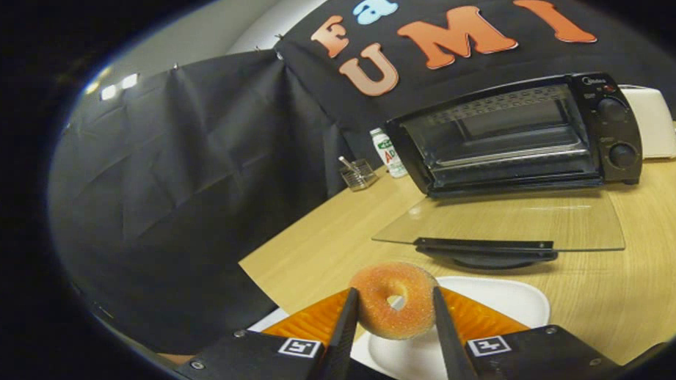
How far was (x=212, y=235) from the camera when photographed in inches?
37.54

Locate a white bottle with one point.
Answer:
(388,152)

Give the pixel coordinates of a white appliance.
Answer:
(650,119)

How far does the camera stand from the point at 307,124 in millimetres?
1346

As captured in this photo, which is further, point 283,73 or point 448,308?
point 283,73

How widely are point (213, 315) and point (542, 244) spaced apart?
1.260 m

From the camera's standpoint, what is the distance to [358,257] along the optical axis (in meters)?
0.383

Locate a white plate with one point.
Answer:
(500, 299)

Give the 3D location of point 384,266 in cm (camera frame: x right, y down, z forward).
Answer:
(3.0, 6.0, 15.3)

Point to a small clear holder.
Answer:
[359, 174]

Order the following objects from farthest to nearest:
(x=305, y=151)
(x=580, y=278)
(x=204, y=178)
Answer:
(x=305, y=151)
(x=204, y=178)
(x=580, y=278)

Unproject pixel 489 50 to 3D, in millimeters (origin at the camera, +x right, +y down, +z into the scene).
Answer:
(481, -598, 586)

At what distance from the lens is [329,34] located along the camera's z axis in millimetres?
987

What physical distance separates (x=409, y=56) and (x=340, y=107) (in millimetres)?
557

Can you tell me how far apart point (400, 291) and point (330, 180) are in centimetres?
127.5

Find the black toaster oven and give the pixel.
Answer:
[518, 133]

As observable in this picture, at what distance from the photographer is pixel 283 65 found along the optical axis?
1.270 meters

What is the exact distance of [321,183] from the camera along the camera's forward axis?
1380mm

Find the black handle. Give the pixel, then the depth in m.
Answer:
(485, 249), 0.197 m

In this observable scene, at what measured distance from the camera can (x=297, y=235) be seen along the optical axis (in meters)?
0.707

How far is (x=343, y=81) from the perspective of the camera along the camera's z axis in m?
1.162

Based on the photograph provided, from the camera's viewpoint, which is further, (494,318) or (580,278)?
(580,278)

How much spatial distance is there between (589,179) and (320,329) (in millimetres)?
342
